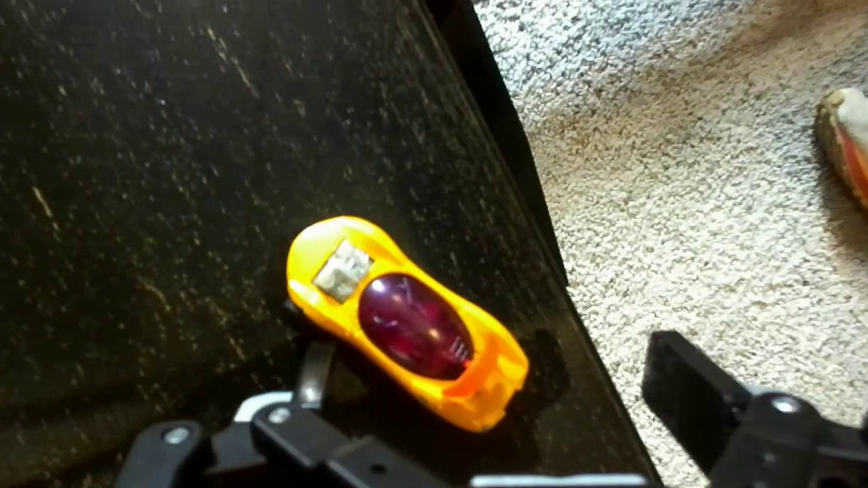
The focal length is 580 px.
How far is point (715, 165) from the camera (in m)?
0.71
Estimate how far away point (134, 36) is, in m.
0.16
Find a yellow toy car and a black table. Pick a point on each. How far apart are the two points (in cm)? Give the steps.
Yellow toy car: at (406, 324), depth ≈ 14.7 cm
Black table: at (114, 195), depth ≈ 15.2 cm
Offset in the image plane ≈ 8.4 cm
Depth offset = 15.2 − 14.7 = 0.5 cm
Total distance = √(offset in the image plane² + depth offset²) = √(8.4² + 0.5²) = 8.4 cm
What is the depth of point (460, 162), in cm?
18.0
